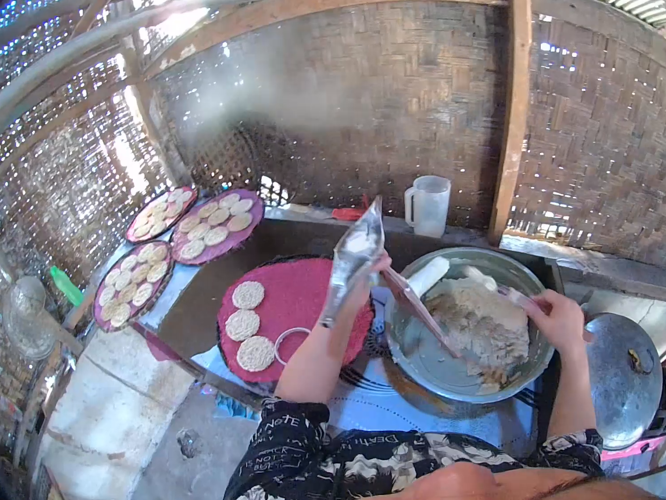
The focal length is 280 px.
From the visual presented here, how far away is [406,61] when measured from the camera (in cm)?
54.8

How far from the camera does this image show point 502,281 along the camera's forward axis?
2.122 ft

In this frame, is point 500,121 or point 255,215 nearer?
point 500,121

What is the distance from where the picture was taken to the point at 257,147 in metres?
0.950

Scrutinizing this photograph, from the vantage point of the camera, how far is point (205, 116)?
0.967 meters

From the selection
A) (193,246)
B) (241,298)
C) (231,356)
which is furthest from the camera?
(193,246)

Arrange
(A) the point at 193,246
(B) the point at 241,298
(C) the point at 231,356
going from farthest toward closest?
(A) the point at 193,246, (B) the point at 241,298, (C) the point at 231,356

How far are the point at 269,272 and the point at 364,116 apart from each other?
0.504 m

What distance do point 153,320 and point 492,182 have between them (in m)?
1.014

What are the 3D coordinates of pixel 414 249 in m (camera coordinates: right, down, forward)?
(0.263, -0.002, 0.859)

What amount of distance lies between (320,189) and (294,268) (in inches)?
17.02

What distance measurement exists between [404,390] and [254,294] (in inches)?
17.15

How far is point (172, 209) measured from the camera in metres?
0.982

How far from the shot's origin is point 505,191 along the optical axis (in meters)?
0.603

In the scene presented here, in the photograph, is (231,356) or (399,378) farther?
(399,378)

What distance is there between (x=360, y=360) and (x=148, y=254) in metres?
0.757

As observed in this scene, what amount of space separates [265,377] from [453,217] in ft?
2.371

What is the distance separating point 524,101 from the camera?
0.424 meters

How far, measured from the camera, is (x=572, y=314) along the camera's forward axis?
0.277 m

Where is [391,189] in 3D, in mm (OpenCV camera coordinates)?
(192, -200, 885)

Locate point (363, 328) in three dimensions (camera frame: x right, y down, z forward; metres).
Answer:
(0.056, 0.150, 0.505)

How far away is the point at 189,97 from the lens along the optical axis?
3.062ft

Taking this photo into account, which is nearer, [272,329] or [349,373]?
[272,329]
